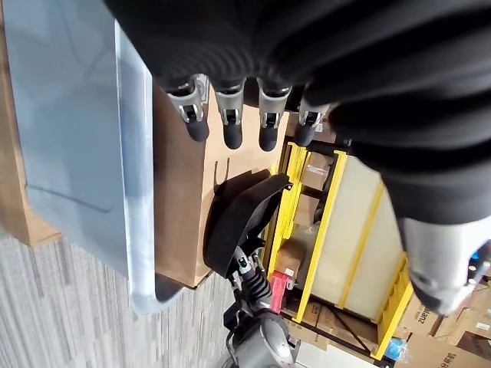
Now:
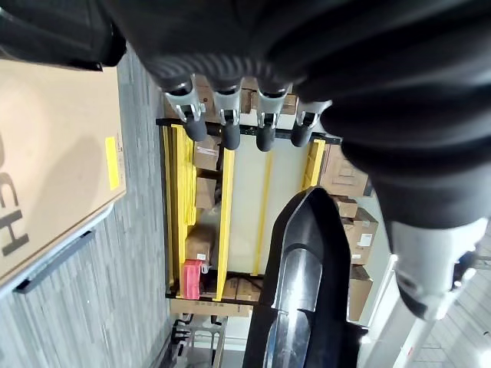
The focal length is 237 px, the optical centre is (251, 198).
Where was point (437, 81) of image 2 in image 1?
on the gripper
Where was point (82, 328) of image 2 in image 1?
[187, 310]
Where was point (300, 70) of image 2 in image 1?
on the gripper
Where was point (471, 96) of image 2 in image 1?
on the gripper
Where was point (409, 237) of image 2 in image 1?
on the gripper
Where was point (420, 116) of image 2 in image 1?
on the gripper
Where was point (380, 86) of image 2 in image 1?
on the gripper
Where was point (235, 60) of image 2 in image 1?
on the gripper
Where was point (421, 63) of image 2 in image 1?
on the gripper
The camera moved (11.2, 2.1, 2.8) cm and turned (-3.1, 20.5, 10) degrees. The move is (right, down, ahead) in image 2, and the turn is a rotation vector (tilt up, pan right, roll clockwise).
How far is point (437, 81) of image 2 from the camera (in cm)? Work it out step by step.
In image 1: it moves with the camera, so can't triangulate
Estimated depth ≈ 4.7 cm
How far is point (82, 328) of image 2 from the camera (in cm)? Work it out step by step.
In image 1: (187, 310)
Lens distortion: small
Corrected for the turn = (187, 310) rotated by (3.1, -20.5, -10) degrees = (110, 330)
Shift in x = 110 - 82 = 28 px
Pixels from centre = 110 - 251 = -141 px
Depth = (focal length · move right - pixels from centre · move ahead) / shift = (237 · 11.2 - (-141) · 2.8) / 28 = (2654.4 - (-394.8)) / 28 = 3049.2 / 28 = 108.9 cm
